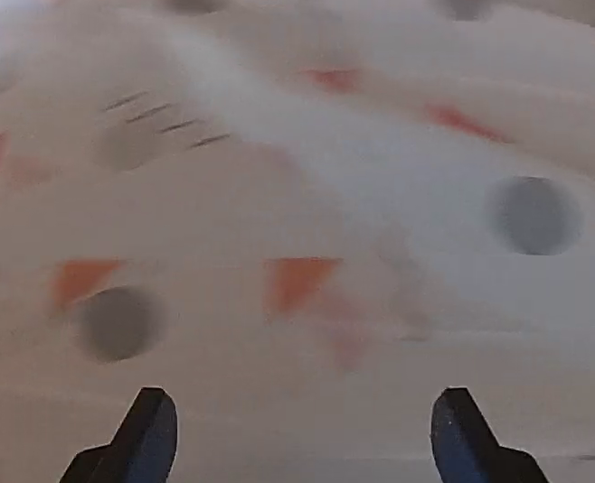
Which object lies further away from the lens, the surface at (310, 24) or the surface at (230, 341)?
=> The surface at (310, 24)
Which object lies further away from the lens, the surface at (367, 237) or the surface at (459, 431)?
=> The surface at (367, 237)
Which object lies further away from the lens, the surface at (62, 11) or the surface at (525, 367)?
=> The surface at (62, 11)
